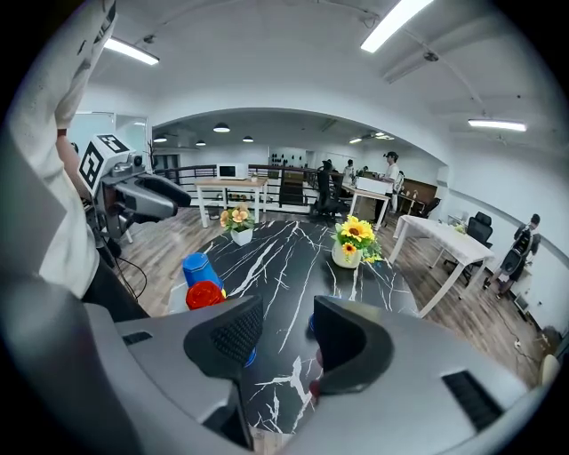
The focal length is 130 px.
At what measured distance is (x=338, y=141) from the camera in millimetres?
4794

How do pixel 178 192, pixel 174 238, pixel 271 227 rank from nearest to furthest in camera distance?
pixel 178 192 < pixel 271 227 < pixel 174 238

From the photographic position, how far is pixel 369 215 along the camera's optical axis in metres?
3.552

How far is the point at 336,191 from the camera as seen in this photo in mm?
2831

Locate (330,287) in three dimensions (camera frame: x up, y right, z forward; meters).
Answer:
(-0.174, 0.130, 0.383)

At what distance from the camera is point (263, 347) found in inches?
8.78

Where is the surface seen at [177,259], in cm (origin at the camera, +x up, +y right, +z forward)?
(-34.9, -136.5, 135.8)

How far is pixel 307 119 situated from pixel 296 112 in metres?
2.747

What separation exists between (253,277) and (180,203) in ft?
0.941

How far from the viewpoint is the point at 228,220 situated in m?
0.471

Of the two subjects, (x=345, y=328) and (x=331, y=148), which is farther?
(x=331, y=148)

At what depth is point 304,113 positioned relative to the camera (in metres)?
2.248

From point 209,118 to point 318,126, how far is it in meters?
4.172

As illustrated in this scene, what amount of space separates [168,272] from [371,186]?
363.5 cm

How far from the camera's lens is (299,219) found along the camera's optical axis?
9.073 feet

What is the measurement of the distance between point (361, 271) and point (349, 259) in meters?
0.080

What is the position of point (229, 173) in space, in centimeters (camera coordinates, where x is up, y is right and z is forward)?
(91.4, -92.8, 194.1)

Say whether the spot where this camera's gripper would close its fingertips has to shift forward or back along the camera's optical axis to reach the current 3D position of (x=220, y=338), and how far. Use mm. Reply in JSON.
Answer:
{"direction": "back", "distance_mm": 47}

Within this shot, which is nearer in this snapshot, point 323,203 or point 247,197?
point 323,203

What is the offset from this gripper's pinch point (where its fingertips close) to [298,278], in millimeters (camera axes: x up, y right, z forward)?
(-97, 39, 299)

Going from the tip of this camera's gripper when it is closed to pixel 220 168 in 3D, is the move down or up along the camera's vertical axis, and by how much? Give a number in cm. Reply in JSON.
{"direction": "up", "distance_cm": 105.4}

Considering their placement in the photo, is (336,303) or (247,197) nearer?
(336,303)

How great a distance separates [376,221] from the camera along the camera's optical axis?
2.879 meters

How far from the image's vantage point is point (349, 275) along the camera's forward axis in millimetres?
433

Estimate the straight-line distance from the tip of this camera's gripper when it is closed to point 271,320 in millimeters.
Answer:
237

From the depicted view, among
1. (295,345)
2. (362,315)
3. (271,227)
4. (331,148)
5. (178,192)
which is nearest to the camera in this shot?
(362,315)

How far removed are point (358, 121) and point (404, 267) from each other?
295.9 centimetres
